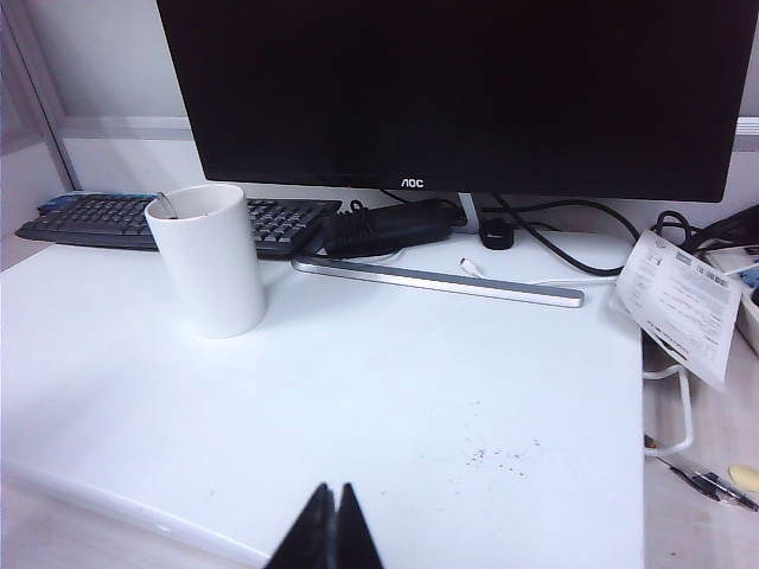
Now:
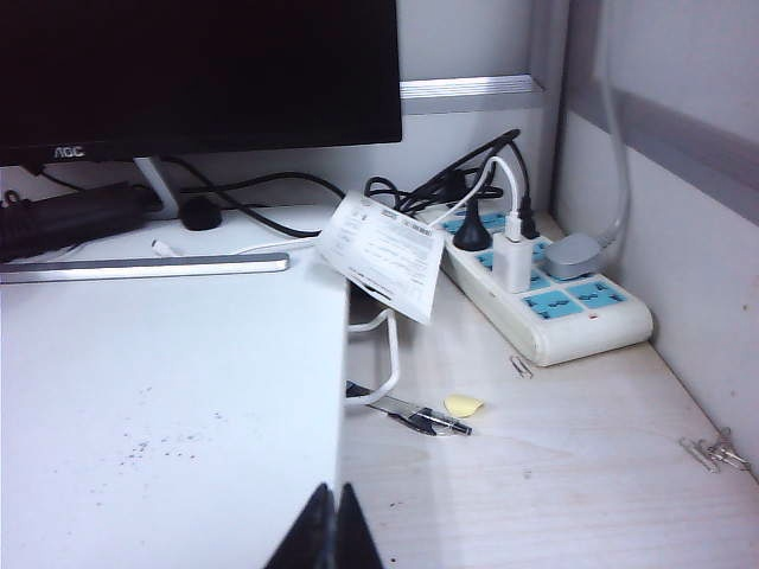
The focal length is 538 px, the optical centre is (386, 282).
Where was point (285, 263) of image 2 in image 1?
[579, 301]
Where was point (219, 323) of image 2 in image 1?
[525, 352]
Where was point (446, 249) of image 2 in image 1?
[742, 304]
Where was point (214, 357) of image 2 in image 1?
[525, 385]
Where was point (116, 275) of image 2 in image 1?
[435, 287]
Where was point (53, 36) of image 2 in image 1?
[421, 94]
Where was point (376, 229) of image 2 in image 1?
[670, 276]
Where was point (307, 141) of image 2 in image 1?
[621, 193]
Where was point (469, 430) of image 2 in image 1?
[756, 507]
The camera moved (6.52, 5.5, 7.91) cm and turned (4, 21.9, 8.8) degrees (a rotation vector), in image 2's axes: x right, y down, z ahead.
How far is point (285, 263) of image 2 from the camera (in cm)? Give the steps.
Match in image 1: (579, 301)
Lens distortion: small
Corrected for the turn = (579, 301) rotated by (-4, -21.9, -8.8) degrees = (370, 324)
Disparity in x = 370 - 285 = 85 px
Pixels from centre = 370 - 386 = -16 px
Depth = (focal length × move right - pixels from centre × move ahead) / disparity = (538 × 6.52 - (-16) × 7.91) / 85 = (3507.76 - (-126.56)) / 85 = 3634.32 / 85 = 42.8 cm
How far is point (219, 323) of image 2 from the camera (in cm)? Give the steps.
Match in image 1: (525, 352)
Lens distortion: small
Corrected for the turn = (525, 352) rotated by (-4, -21.9, -8.8) degrees = (329, 382)
Disparity in x = 329 - 219 = 110 px
Pixels from centre = 329 - 386 = -57 px
Depth = (focal length × move right - pixels from centre × move ahead) / disparity = (538 × 6.52 - (-57) × 7.91) / 110 = (3507.76 - (-450.87)) / 110 = 3958.63 / 110 = 36.0 cm
